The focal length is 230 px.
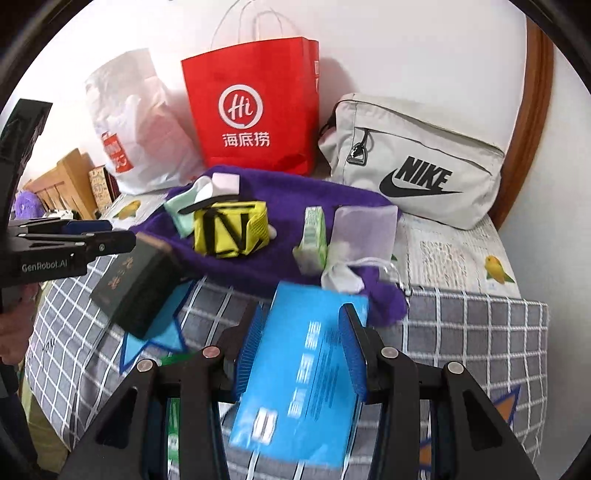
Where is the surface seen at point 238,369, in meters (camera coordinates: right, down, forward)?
(-0.022, 0.043, 0.073)

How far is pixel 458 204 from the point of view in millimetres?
312

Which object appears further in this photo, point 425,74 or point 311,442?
point 425,74

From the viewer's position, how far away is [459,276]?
0.28 metres

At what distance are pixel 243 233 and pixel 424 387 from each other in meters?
0.27

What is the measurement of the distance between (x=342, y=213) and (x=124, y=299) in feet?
1.00

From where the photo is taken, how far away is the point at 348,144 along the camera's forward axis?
349 mm

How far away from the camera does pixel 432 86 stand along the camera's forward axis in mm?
316

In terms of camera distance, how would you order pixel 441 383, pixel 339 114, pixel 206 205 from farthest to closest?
pixel 339 114 > pixel 206 205 > pixel 441 383

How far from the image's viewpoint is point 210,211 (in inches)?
11.33

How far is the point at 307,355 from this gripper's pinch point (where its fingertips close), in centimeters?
5.8

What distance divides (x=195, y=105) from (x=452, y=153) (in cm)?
46.4

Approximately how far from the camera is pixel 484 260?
29.5 centimetres

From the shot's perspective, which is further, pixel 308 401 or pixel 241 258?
pixel 241 258

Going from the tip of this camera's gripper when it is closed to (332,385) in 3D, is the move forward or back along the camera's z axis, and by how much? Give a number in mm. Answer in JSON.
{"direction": "forward", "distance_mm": 19}

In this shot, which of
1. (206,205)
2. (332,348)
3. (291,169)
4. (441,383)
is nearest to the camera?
(441,383)

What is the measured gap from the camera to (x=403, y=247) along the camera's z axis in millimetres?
315

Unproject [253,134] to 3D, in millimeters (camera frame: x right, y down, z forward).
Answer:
(-83, -207, 361)

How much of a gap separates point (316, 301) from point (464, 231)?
1.101 ft

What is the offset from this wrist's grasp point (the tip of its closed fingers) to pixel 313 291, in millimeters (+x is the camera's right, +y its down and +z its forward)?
(11, 0, 75)

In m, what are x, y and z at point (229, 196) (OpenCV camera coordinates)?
(-0.107, -0.083, 0.326)

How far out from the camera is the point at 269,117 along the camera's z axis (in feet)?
1.09

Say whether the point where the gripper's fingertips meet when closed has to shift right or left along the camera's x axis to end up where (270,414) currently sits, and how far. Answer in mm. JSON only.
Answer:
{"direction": "left", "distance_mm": 23}

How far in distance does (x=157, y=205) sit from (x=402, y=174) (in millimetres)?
472

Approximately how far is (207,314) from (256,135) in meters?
0.30

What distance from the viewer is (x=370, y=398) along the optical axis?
6.3 centimetres

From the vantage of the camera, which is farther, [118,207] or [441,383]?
[118,207]
